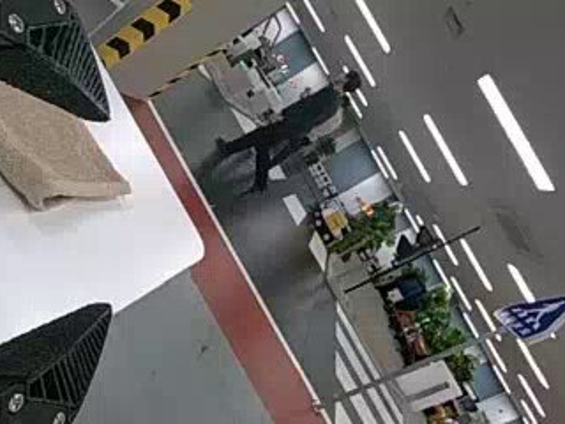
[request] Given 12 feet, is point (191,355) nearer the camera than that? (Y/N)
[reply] Y
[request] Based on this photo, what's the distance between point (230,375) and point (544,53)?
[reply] 10.0 feet
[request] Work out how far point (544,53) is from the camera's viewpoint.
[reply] 9.2 feet
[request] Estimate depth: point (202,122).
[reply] 14.8 feet
